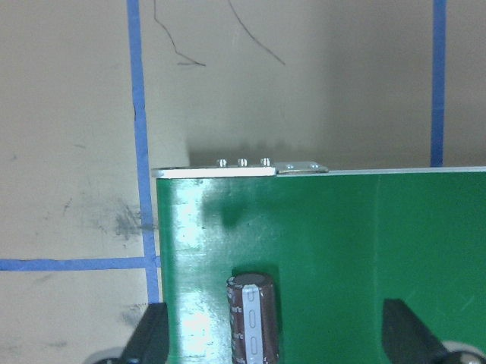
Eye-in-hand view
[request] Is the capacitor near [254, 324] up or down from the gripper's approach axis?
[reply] down
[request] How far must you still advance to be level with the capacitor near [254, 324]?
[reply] about 6.7 centimetres
